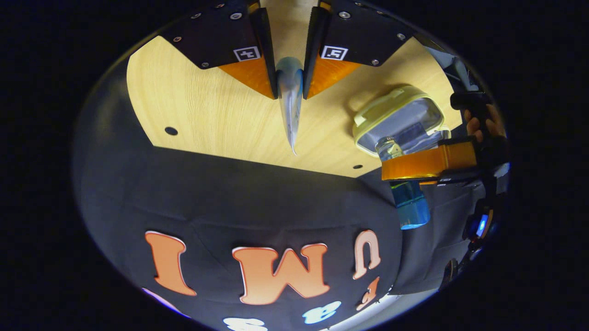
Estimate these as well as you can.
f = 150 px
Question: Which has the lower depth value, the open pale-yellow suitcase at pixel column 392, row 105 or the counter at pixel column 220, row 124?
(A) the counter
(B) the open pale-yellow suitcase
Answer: (B)

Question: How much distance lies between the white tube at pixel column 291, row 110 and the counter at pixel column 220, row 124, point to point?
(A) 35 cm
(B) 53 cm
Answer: (A)

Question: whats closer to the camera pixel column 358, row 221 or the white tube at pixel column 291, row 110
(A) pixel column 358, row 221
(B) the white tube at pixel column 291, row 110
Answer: (B)

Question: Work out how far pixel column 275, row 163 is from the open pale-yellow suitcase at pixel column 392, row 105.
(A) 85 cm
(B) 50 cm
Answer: (B)

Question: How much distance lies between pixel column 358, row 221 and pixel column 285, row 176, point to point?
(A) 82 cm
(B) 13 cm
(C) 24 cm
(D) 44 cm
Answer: (D)

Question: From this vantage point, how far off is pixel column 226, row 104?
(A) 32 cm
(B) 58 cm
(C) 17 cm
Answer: (A)

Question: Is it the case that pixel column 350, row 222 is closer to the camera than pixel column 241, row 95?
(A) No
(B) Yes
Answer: (A)

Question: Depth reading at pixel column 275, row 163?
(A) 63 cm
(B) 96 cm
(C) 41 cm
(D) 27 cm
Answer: (A)

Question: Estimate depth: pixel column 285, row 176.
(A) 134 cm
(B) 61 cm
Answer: (B)

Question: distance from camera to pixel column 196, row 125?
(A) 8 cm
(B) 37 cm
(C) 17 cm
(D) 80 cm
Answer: (B)

